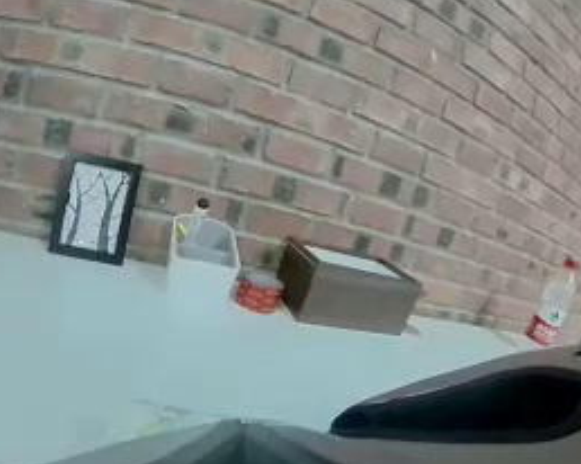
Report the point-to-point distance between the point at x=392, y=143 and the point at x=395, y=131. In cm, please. Just about 2.0 centimetres.
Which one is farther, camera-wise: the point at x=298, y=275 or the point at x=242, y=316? The point at x=298, y=275.
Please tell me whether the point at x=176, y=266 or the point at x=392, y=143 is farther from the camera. Looks like the point at x=392, y=143.
